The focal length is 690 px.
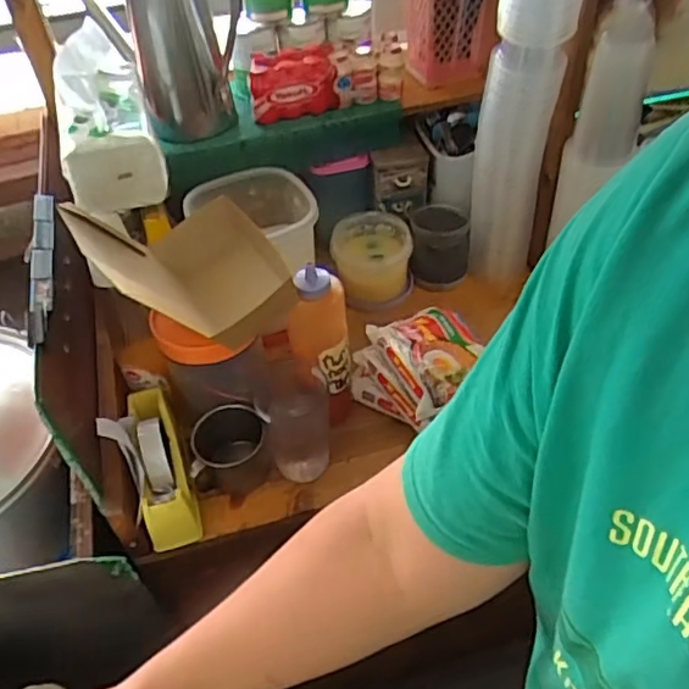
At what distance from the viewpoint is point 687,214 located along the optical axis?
0.254 m

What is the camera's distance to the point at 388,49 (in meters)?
0.970

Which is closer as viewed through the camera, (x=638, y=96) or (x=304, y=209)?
(x=638, y=96)

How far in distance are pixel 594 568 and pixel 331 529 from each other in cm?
19.2

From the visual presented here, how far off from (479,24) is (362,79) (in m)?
0.187

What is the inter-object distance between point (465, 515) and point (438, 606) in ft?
0.337

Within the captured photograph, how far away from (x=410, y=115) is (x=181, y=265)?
0.436m

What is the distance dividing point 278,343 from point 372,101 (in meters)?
0.383

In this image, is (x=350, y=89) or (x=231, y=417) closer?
(x=231, y=417)

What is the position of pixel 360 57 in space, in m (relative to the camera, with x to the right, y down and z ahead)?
(0.022, -0.405, 0.971)

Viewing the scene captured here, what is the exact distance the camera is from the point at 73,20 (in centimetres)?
105.5

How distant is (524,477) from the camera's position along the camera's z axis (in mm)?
346

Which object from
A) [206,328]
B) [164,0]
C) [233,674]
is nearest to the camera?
[233,674]

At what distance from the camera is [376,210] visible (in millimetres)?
1042

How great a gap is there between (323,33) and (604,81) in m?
0.410

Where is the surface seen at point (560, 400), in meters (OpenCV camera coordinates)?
(0.096, 0.025, 0.306)

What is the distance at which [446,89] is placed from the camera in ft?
3.386

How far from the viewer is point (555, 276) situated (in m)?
0.316

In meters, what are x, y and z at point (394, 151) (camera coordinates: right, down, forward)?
(0.075, -0.289, 1.031)

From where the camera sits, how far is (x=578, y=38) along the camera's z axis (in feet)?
2.619

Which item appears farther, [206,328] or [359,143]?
[359,143]

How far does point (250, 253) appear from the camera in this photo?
0.843 meters

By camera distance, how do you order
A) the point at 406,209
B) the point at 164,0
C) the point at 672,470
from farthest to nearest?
1. the point at 406,209
2. the point at 164,0
3. the point at 672,470
